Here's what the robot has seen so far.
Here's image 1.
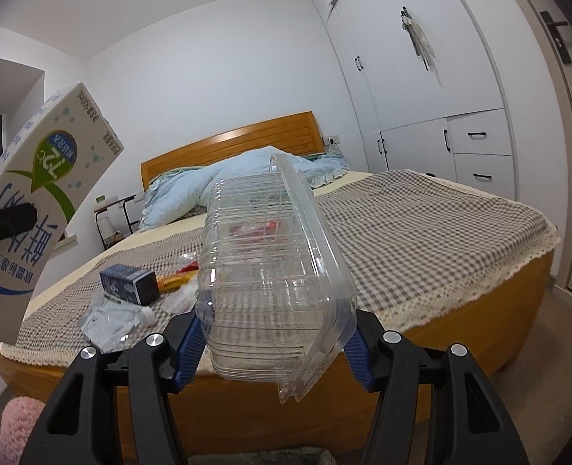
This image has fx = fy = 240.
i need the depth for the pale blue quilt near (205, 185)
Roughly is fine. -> 156 centimeters
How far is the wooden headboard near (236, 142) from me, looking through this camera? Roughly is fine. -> 204 centimeters
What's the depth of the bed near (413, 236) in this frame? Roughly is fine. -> 42 centimeters
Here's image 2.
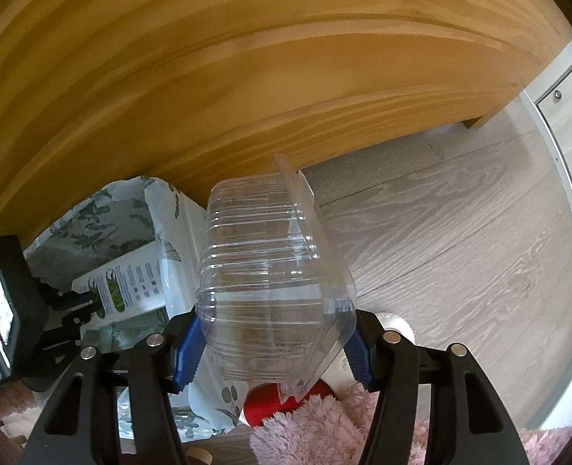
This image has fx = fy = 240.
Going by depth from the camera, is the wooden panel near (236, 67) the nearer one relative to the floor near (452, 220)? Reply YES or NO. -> YES
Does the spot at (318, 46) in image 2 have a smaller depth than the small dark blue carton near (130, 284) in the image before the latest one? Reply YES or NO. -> YES
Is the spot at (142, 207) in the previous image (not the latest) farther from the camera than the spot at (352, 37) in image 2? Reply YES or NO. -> YES
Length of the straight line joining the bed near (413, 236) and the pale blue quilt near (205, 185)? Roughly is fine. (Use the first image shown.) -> 143 centimeters
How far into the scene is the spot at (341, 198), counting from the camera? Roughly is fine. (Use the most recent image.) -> 32 centimeters
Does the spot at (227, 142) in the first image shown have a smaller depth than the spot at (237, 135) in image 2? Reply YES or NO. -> NO
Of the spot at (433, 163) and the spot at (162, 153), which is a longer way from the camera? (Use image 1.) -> the spot at (162, 153)
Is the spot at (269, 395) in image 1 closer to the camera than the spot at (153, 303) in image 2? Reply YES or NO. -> NO
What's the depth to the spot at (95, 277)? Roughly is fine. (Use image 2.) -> 21 centimeters
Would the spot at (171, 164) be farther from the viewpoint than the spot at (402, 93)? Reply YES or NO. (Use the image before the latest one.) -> YES
